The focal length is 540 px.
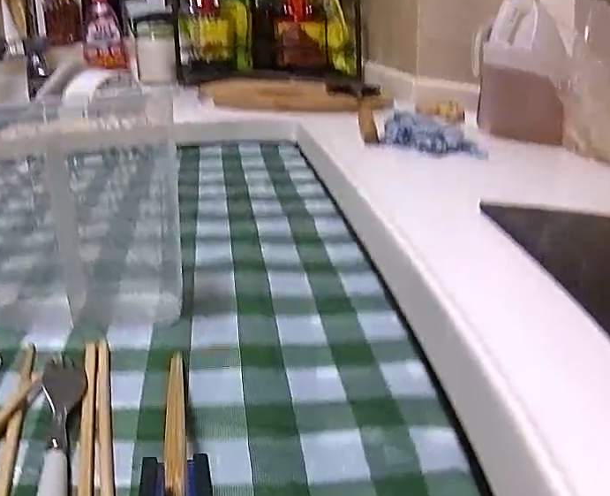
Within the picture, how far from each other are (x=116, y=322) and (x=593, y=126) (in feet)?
2.398

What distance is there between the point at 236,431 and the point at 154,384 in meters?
0.062

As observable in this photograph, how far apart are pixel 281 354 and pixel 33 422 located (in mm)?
154

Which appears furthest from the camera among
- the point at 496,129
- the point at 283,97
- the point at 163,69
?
the point at 163,69

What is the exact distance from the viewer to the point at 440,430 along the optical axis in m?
0.276

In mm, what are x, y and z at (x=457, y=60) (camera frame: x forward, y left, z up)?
(898, -281, 332)

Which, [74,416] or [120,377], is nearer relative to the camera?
[74,416]

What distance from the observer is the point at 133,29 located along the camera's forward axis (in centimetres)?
123.4

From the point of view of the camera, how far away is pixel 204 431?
0.863 feet

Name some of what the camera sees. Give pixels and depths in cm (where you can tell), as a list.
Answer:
- clear plastic container (76, 215)
- white-handled fork (57, 454): 22.4 cm

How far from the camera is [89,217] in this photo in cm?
32.6

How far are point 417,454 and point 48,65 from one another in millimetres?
1179

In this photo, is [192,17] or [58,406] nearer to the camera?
[58,406]

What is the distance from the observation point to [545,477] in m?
0.180

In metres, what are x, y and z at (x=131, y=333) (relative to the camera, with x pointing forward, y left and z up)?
(0.343, 0.114, -0.056)

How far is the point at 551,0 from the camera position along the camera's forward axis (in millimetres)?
787

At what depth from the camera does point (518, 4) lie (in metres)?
0.725

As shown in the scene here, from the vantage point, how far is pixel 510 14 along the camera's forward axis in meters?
0.735
